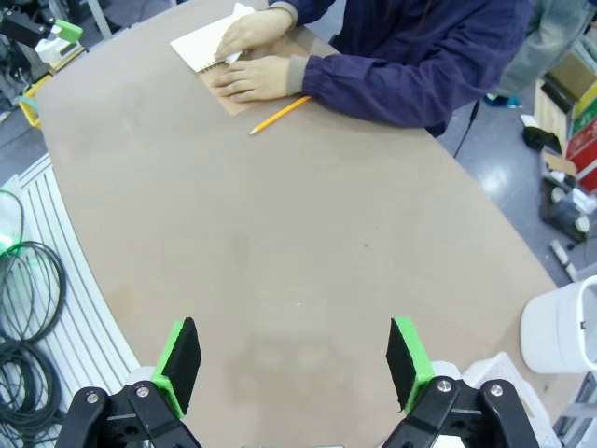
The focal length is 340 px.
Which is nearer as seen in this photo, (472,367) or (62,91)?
(472,367)

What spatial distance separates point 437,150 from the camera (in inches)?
21.62

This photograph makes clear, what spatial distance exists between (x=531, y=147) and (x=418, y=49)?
5.437 feet

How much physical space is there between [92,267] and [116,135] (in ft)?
0.80

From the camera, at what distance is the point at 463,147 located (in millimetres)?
1619

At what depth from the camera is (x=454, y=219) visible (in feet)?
1.66

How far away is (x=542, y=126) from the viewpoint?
173.9 cm

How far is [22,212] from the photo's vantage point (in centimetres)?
61.8

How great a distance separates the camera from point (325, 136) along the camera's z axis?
1.792ft

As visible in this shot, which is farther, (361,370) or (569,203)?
(569,203)

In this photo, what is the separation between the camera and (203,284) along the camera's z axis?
0.46 metres

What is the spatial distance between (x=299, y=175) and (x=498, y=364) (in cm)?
39.8

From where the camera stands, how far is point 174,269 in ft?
1.51

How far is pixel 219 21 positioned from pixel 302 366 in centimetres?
71.8

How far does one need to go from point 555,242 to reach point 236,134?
174.0cm

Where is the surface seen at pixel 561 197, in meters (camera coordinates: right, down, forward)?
(1.470, -0.194, 1.487)

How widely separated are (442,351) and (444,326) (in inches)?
1.45

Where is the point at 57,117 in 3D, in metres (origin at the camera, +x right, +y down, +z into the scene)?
(-0.509, -0.242, 0.556)

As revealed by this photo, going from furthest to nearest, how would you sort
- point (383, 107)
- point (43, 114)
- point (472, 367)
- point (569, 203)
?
1. point (569, 203)
2. point (43, 114)
3. point (383, 107)
4. point (472, 367)

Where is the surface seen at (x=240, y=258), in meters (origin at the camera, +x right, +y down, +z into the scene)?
(-0.082, 0.036, 0.470)

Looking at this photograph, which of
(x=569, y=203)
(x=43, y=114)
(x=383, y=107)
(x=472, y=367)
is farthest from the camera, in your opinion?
(x=569, y=203)

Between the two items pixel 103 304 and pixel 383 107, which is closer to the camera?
pixel 383 107

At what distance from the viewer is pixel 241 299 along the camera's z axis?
451mm
